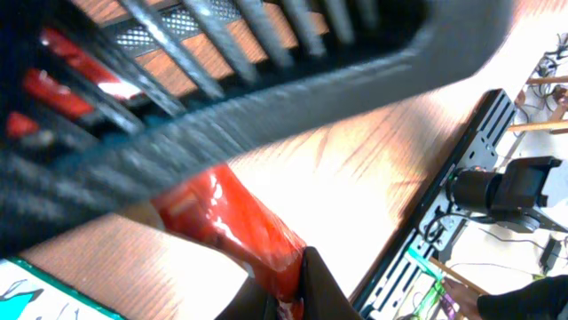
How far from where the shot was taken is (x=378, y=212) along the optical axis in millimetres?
431

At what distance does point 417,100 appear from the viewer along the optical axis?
449 mm

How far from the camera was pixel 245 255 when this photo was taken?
0.219ft

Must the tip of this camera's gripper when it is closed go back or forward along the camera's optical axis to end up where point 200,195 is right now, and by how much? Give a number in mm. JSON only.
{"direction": "back", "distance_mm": 36}

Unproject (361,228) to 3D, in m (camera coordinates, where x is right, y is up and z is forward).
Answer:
(0.110, -0.100, 0.421)

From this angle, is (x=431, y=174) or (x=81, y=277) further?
(x=431, y=174)

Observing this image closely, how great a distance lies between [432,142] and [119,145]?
0.503 metres

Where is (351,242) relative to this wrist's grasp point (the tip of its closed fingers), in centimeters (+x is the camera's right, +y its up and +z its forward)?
(9.6, -8.5, 32.0)

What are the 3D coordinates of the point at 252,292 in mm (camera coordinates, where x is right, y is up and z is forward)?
(-8, -30, 65)

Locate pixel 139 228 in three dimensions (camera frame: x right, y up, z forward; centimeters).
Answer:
(-15.9, -7.5, 31.1)

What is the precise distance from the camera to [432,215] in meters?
0.443

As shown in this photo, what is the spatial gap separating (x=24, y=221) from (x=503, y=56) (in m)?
0.686

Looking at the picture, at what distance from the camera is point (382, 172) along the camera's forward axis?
0.430m

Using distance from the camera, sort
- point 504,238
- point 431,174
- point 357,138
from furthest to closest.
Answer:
point 504,238 > point 431,174 > point 357,138

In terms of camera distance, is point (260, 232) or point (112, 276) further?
point (112, 276)

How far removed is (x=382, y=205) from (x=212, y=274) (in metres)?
0.260

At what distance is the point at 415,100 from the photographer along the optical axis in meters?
0.448

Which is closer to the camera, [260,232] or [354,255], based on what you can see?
[260,232]

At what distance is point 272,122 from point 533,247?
2727mm

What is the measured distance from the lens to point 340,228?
40.7 centimetres

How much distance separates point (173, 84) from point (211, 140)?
12.18 inches

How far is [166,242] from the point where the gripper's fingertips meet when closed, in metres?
0.268

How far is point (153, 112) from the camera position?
0.038 meters

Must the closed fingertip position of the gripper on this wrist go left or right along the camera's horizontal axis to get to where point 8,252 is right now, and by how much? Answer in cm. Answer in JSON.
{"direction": "left", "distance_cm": 3.2}

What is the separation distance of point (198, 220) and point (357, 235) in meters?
0.391

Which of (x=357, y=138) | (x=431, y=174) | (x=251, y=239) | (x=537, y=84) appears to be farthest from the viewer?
(x=537, y=84)

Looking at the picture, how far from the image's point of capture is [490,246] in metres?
1.847
